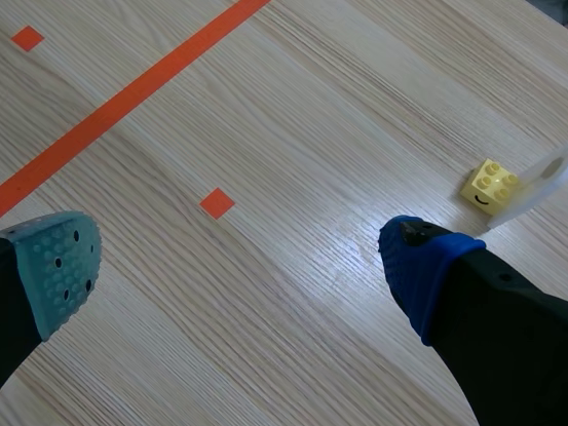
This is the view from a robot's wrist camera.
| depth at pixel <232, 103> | 0.35 meters. |
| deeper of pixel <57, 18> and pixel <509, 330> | Pixel <57, 18>. |
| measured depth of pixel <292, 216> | 0.32 meters. |
